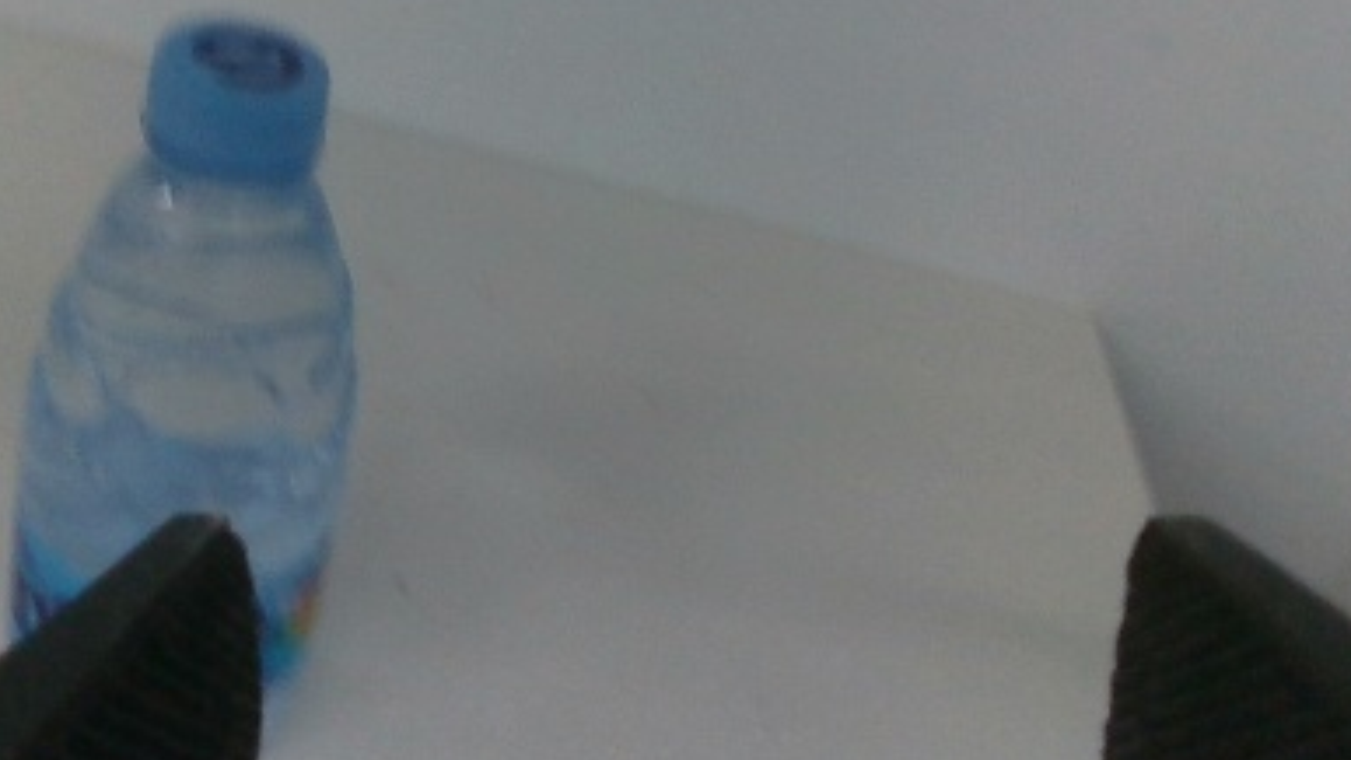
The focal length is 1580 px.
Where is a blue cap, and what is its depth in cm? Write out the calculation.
Location: (243, 78)
Opposite edges: (147, 88), (324, 113)
Span in pixels = √((324 − 147)² + (113 − 88)²) = 179 px
True span ≈ 3.2 cm
Depth = focal length × true span / span in pixels = 1580 × 3.2 / 179 = 28.2 cm
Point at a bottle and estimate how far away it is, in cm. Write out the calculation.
Location: (141, 460)
Opposite edges: (46, 323), (350, 392)
Span in pixels = √((350 − 46)² + (392 − 323)²) = 312 px
True span ≈ 6.2 cm
Depth = focal length × true span / span in pixels = 1580 × 6.2 / 312 = 31.4 cm
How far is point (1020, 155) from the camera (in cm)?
58.6
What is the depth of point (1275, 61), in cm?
55.9
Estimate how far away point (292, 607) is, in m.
0.34
